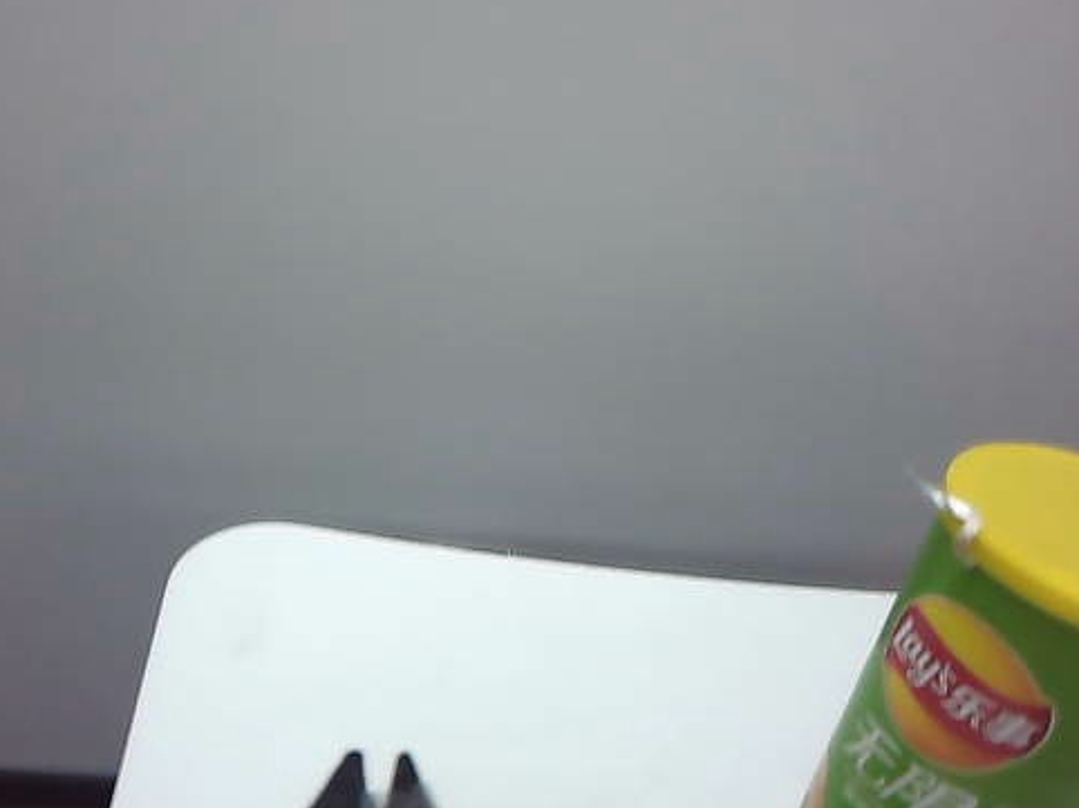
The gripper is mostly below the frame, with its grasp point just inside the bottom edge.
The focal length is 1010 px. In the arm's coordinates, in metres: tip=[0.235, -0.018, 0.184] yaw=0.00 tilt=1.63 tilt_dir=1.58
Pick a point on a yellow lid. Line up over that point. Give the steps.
Yellow lid: at (1073, 538)
Going straight down, the gripper lands: below the picture
Error right in the picture: about 0.149 m
Error up in the picture: about 0.125 m
Picture right, in the arm's axes = (cos(yaw), sin(yaw)) = (cos(0.00), sin(0.00)) = (1.000, 0.000)
Picture up, in the arm's axes = (-sin(yaw), cos(yaw)) = (0.000, 1.000)
Move = error right * picture right + error up * picture up = 0.149 * (1.000, 0.000) + 0.125 * (0.000, 1.000) = (0.149, 0.125) m
Goal = tip + move = (0.235, -0.018) + (0.149, 0.125) = (0.384, 0.107) m
Length of the move = sqrt(0.149^2 + 0.125^2) = 0.194 m
Lined up to begin with (within 0.02 m)? 0.194 >= 0.02, so no
